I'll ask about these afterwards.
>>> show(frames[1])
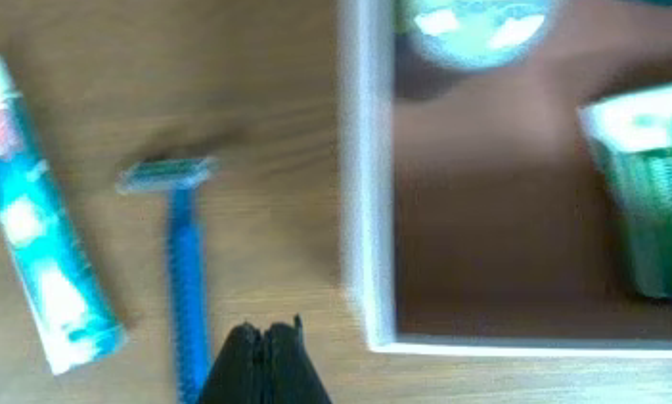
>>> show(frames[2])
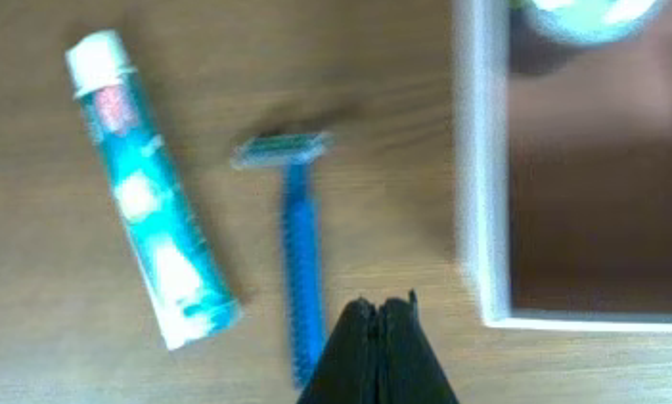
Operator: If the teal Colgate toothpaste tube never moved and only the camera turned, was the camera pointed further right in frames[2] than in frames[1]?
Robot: no
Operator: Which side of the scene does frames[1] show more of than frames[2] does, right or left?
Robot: right
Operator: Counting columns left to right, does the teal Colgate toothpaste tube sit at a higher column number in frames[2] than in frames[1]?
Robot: yes
